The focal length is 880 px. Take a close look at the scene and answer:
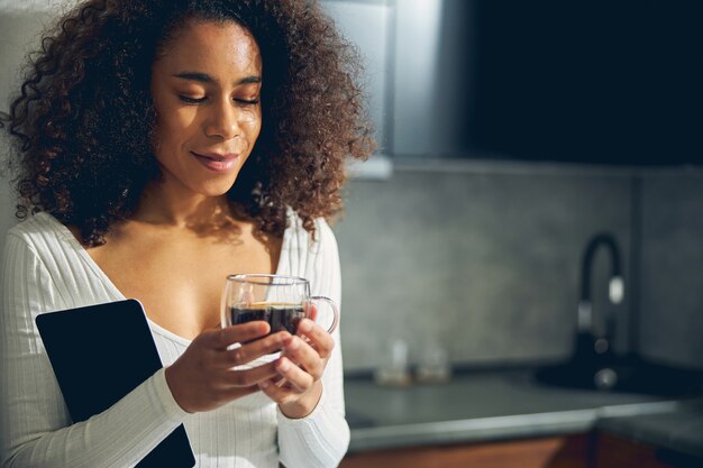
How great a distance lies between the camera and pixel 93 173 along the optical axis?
1.27 m

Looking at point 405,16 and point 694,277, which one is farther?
point 694,277

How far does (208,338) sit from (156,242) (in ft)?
1.15

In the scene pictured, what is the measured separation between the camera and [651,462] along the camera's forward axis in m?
2.14

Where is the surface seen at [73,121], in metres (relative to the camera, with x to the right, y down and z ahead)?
(-0.40, -0.16, 1.26)

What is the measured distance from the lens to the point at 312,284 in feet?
4.62

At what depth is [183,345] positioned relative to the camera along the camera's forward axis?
1.26m

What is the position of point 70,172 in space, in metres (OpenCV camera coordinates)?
(-0.40, -0.09, 1.26)

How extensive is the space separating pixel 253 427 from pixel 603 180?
1.95 m

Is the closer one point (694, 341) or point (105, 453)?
point (105, 453)

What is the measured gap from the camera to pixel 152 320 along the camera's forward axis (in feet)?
4.19

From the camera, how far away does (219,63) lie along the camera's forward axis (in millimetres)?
1222

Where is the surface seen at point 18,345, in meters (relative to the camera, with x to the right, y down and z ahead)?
(-0.45, 0.15, 1.19)

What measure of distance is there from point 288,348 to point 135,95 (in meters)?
0.46

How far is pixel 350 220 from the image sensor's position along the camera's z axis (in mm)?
2586

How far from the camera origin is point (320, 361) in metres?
1.07

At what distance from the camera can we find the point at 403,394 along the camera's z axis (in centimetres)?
243

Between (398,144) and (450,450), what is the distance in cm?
76

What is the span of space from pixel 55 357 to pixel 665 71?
1.89 m

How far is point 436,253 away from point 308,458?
1.46 m

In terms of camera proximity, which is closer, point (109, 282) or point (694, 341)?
point (109, 282)

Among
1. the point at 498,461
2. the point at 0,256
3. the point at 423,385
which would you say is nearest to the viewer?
the point at 0,256

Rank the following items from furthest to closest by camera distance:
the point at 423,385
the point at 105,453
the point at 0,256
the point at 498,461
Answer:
the point at 423,385 > the point at 498,461 > the point at 0,256 > the point at 105,453
